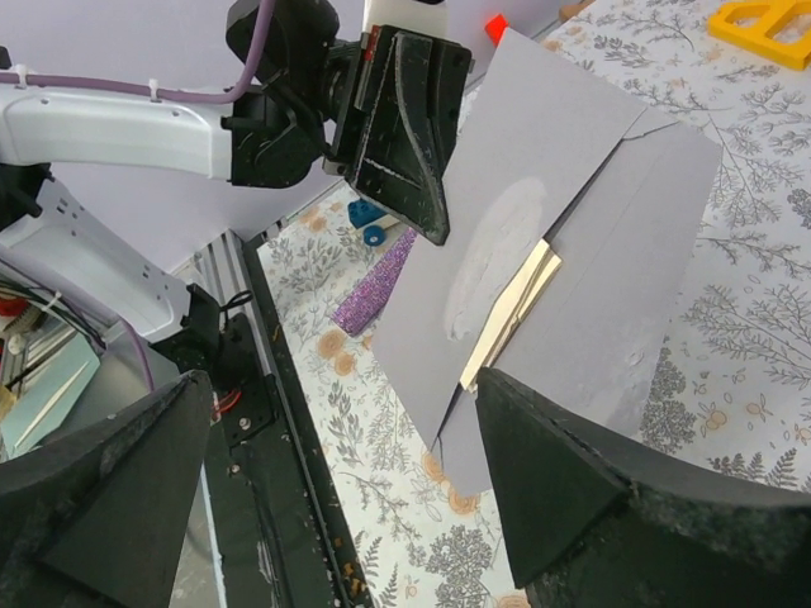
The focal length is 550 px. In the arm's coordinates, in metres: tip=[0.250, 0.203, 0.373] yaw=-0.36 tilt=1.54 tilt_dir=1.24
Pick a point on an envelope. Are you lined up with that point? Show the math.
Envelope: at (581, 171)
Going straight down, the gripper lands at: (598, 597)
Gap right in the image ≈ 0.076 m, ignoring height (the point only appears left of the landing spot because of the viewpoint)
Gap up in the image ≈ 0.112 m
Image right, in the arm's axes = (cos(yaw), sin(yaw)) = (cos(-0.36), sin(-0.36)) = (0.936, -0.352)
Image up, in the arm's axes = (-sin(yaw), cos(yaw)) = (0.352, 0.936)
Move = gap right · image right + gap up · image up = 0.076 · (0.936, -0.352) + 0.112 · (0.352, 0.936) = (0.111, 0.078) m
New position = tip + move = (0.250, 0.203) + (0.111, 0.078) = (0.361, 0.281) m
Length of the move = √(0.111² + 0.078²) = 0.136 m
Lined up (within 0.02 m)? 0.136 ≥ 0.02, so no
